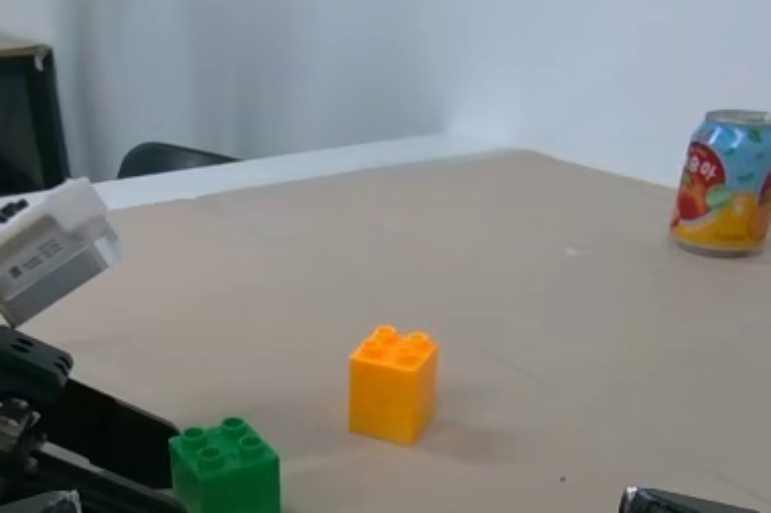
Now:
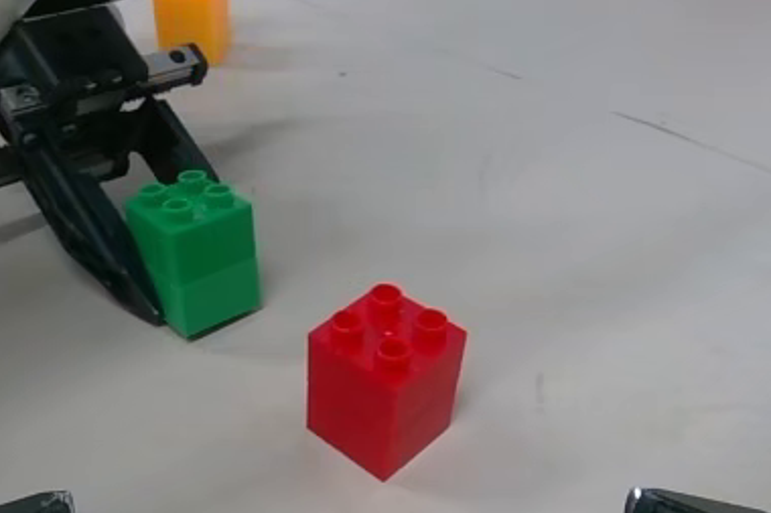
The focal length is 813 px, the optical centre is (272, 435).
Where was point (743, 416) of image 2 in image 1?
out of view
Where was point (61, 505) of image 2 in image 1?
on the gripper
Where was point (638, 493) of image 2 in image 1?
on the gripper
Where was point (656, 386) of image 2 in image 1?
out of view
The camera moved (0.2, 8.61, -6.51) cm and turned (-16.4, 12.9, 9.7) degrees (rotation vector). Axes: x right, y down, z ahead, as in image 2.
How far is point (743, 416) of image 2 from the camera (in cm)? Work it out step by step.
Same point in image 1: out of view, so can't triangulate
Depth ≈ 23.0 cm
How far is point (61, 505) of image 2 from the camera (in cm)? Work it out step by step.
Same point in image 1: it moves with the camera, so can't triangulate
Depth ≈ 9.7 cm
